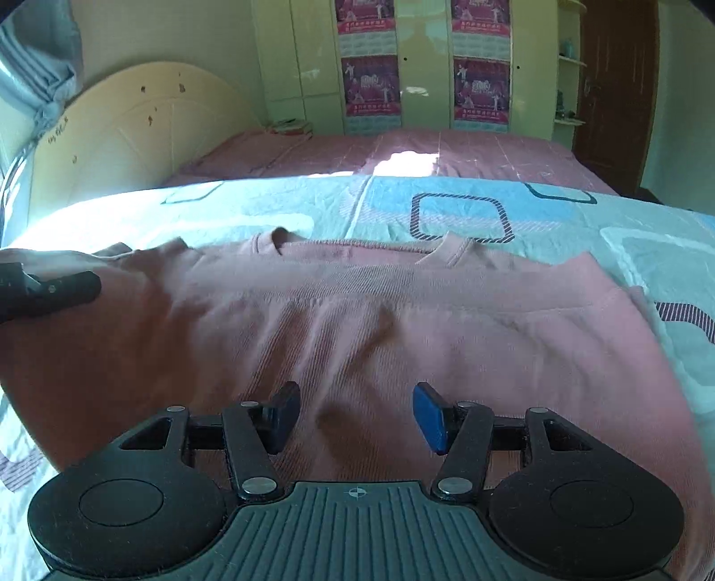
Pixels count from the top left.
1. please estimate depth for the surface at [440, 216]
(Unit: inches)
About 13.0 in from the camera.
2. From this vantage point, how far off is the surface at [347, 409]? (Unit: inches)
6.5 in or so.
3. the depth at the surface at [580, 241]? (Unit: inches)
It's about 11.1 in away.
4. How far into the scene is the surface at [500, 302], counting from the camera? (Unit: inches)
8.8 in or so.
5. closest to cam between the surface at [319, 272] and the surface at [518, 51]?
Going with the surface at [319, 272].
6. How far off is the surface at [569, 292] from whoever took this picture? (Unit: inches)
It's roughly 8.7 in from the lens.
